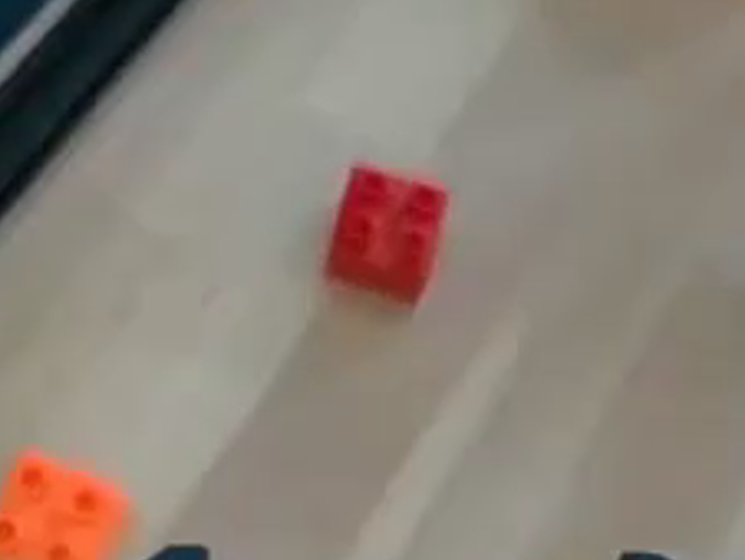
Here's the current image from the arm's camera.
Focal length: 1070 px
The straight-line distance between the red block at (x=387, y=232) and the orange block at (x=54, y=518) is 5.2 in.
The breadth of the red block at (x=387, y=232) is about 1.3 in.
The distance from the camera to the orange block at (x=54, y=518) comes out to 11.6 in.
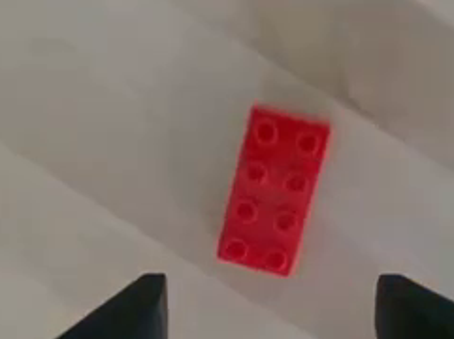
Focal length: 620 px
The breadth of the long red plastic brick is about 1.3 in.
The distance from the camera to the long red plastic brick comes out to 9.8 in.
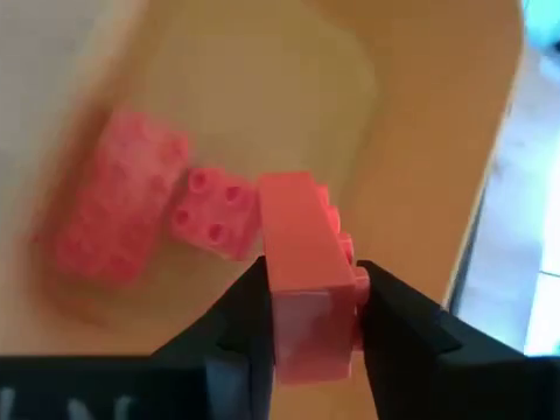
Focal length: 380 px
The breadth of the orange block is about 0.9 in.
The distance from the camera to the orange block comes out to 4.3 in.
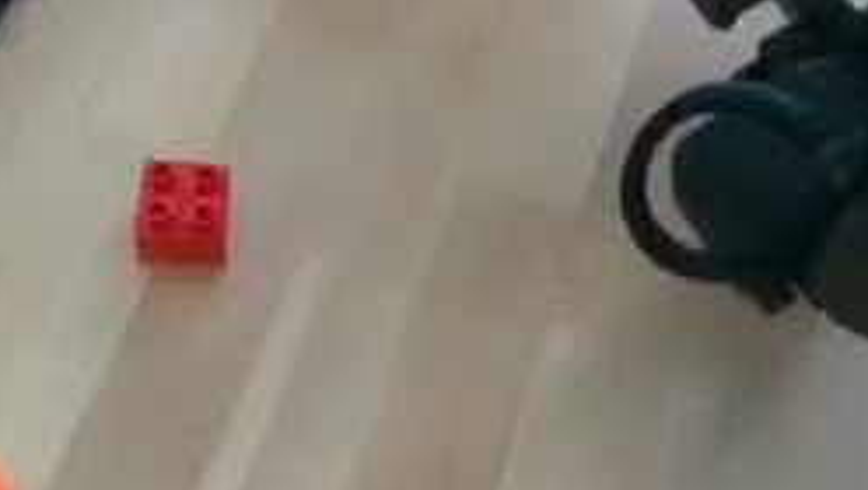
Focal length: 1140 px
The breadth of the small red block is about 1.3 in.
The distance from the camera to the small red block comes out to 16.0 in.
